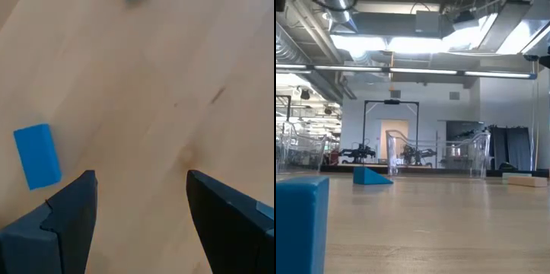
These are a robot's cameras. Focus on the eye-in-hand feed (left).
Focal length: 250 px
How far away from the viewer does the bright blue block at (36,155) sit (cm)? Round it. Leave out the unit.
24
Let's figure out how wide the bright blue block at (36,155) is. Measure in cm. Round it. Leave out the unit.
4
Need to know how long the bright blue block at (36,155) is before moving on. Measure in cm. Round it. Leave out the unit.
6
